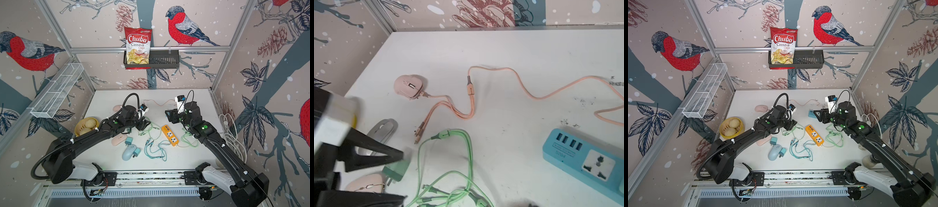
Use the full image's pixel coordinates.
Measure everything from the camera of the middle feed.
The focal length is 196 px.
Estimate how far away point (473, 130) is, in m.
0.432
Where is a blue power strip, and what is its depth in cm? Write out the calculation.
Pixel: (578, 158)
Edges: (598, 191), (618, 157)
Apparent size = √((618 − 598)² + (191 − 157)²) = 39 px
Actual size ≈ 5.5 cm
Distance from the camera = focal length × actual size / apparent size = 196 × 5.5 / 39 = 27.6 cm
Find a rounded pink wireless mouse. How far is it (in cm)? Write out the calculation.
Pixel: (408, 87)
Edges: (408, 74), (408, 99)
Apparent size = 99 − 74 = 25 px
Actual size ≈ 6.8 cm
Distance from the camera = focal length × actual size / apparent size = 196 × 6.8 / 25 = 53.3 cm
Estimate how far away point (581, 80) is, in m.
0.402
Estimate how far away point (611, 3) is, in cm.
44.5
